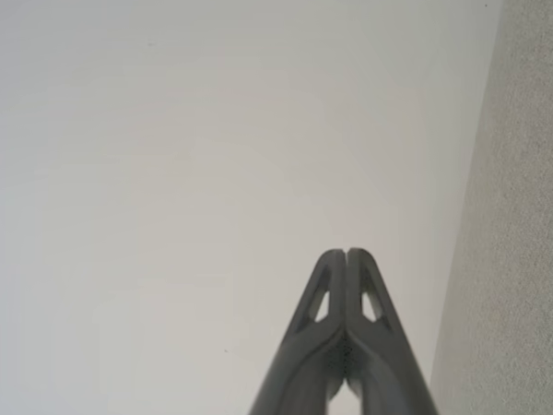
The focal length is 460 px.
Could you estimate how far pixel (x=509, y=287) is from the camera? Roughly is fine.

Pixel (x=509, y=287) sits about 10 in away.

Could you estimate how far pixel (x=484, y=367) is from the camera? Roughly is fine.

Pixel (x=484, y=367) sits about 12 in away.

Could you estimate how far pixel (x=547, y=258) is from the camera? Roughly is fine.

Pixel (x=547, y=258) sits about 9 in away.

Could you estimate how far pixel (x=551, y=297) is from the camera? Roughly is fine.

Pixel (x=551, y=297) sits about 8 in away.

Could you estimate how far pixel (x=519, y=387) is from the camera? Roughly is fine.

Pixel (x=519, y=387) sits about 10 in away.

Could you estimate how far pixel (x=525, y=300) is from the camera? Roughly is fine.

Pixel (x=525, y=300) sits about 10 in away.

